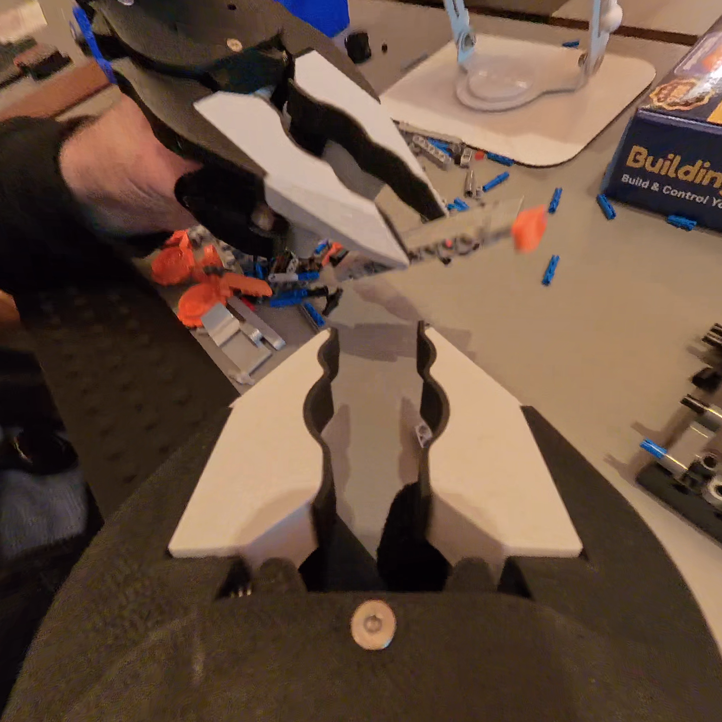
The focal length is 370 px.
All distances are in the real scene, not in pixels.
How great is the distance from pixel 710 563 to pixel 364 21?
2.258 ft

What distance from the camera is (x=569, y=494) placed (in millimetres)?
69

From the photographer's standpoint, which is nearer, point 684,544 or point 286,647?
point 286,647

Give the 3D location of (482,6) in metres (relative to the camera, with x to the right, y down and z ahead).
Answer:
(0.154, -0.443, 0.470)

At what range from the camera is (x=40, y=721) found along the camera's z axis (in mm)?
45

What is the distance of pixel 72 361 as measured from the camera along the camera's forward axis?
11.24 inches

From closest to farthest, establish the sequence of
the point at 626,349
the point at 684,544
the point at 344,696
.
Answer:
1. the point at 344,696
2. the point at 684,544
3. the point at 626,349

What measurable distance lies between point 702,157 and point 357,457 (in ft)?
0.863

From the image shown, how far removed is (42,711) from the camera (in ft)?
0.151

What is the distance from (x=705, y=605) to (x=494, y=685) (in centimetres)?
17.5

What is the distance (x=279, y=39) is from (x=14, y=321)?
601 millimetres

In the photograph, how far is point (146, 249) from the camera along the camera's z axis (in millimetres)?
298

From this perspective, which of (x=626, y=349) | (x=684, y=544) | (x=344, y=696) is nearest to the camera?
(x=344, y=696)

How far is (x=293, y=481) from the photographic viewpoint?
74mm

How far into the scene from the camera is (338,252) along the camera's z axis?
0.974 feet

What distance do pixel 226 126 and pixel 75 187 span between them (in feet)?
0.492

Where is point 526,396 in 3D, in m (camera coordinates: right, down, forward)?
(0.096, 0.021, 0.209)

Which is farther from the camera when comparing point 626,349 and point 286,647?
point 626,349

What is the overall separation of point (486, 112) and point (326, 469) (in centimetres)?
39.3

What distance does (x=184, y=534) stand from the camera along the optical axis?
2.55 inches

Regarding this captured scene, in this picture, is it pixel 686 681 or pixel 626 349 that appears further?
pixel 626 349

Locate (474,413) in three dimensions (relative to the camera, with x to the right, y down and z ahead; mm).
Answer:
(28, 13, 90)

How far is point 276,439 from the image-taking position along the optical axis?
0.275 ft
